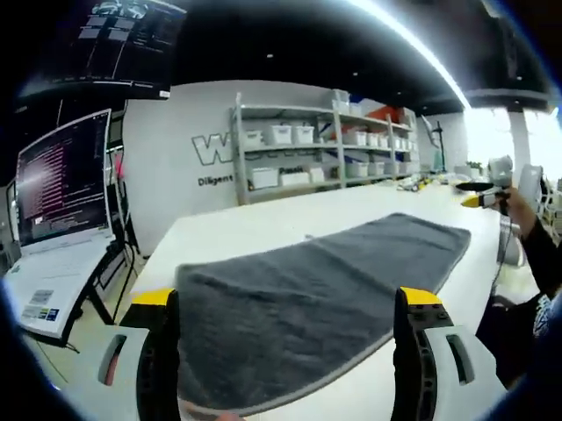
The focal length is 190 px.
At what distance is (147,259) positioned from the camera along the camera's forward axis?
217.2 cm

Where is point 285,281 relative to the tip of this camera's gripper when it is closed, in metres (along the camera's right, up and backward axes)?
(0.006, -0.080, -0.192)

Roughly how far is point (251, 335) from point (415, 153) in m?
5.662

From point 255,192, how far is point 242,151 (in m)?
0.561

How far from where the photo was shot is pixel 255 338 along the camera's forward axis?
191 millimetres

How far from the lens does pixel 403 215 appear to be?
586 mm

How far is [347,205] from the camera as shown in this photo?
84.3cm

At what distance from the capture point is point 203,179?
8.367 feet

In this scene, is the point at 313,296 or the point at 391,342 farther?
the point at 313,296

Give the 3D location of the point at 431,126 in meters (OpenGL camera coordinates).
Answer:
(1.882, 1.055, -1.636)

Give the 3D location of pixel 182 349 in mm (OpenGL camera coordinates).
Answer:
(-130, -180, -160)

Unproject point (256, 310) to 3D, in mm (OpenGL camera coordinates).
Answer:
(-41, -150, -248)

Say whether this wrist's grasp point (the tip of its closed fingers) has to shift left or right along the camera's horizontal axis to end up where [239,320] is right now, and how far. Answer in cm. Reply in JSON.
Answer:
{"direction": "left", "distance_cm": 6.1}

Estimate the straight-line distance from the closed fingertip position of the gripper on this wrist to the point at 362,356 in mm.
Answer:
144

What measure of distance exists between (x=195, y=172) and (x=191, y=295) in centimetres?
257.1

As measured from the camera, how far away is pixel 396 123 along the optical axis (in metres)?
4.115

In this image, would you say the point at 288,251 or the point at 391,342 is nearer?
the point at 391,342

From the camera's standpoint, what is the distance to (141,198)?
209.7 centimetres

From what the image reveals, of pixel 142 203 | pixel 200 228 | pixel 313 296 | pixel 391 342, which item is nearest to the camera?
pixel 391 342

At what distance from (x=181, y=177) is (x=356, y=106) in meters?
3.199

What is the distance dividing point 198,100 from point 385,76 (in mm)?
3524

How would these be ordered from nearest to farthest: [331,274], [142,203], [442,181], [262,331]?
[262,331], [331,274], [442,181], [142,203]

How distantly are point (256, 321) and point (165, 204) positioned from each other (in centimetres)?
267.8

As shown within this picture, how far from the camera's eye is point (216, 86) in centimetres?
239.8

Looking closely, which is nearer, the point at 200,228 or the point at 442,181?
the point at 200,228

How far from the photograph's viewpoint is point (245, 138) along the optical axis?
229.4cm

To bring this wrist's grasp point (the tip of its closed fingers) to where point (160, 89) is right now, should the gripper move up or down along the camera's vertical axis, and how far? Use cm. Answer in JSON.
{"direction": "up", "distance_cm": 33.9}
